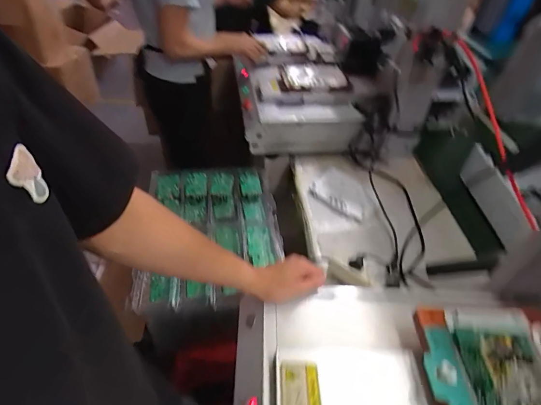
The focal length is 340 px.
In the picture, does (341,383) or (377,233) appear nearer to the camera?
(341,383)

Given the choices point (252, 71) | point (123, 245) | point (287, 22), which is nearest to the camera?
point (123, 245)

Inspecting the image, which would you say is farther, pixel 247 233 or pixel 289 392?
pixel 247 233

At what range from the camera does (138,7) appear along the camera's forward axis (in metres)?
1.058

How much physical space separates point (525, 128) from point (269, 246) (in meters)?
1.231

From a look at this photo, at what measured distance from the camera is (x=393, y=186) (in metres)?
1.011

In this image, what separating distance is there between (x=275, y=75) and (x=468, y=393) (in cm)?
104.6

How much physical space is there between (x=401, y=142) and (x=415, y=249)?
1.254 feet

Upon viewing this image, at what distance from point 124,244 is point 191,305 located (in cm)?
41.3

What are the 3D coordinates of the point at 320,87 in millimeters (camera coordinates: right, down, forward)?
(155, -360, 1068)

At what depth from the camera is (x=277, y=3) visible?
174.1 cm

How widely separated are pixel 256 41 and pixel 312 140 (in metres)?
0.443

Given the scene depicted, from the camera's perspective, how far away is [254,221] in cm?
97.2

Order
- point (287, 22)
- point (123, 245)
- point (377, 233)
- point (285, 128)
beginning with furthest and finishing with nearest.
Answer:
point (287, 22) → point (285, 128) → point (377, 233) → point (123, 245)

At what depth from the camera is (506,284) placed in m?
0.612

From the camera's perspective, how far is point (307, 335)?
506mm

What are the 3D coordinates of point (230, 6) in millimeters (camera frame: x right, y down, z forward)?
(-138, -674, 1166)

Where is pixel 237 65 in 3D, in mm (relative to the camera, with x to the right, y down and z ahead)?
(-121, -502, 1247)

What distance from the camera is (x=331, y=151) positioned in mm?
1094

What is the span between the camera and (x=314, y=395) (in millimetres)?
448

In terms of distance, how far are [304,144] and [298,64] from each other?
296 millimetres

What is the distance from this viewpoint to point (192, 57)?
102.8 centimetres

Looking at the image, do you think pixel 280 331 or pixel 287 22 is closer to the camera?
pixel 280 331
